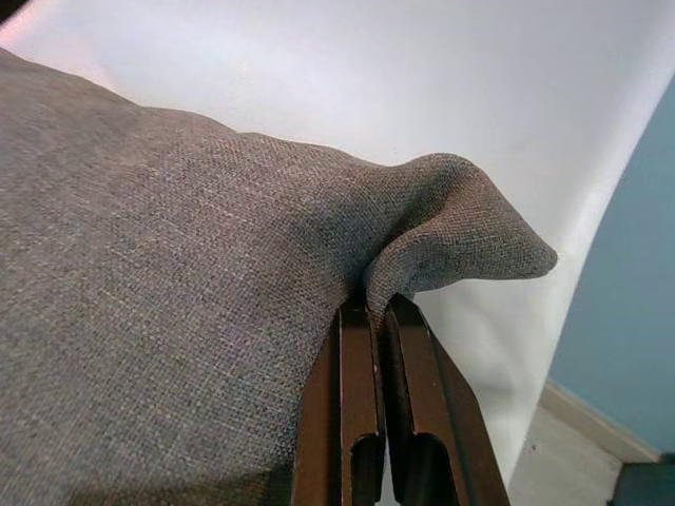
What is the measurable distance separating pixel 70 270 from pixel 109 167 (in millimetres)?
33

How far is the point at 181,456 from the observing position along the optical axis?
0.254ft

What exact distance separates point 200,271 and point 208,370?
2.2 cm

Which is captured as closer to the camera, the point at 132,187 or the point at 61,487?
the point at 61,487

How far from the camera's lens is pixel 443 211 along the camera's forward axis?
0.106 meters

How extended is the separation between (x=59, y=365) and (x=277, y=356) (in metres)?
0.043

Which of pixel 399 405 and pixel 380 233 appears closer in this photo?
pixel 399 405

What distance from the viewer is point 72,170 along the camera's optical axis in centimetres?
11.4

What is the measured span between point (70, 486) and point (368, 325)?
2.43 inches

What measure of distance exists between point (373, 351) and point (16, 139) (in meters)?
0.120

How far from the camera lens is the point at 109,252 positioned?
0.316ft

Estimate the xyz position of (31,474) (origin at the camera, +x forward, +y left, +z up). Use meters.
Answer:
(0.078, 0.056, -0.042)

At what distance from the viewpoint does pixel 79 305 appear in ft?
0.296

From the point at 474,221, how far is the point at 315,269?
0.125 ft

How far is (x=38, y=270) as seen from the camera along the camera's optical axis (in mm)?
96

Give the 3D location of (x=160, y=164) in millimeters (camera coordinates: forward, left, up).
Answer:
(111, 46, 22)

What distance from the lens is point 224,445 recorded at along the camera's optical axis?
79 mm

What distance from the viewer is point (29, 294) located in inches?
3.65

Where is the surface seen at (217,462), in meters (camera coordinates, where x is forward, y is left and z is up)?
(0.078, 0.022, -0.039)

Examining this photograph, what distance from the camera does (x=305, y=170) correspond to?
10.7 centimetres
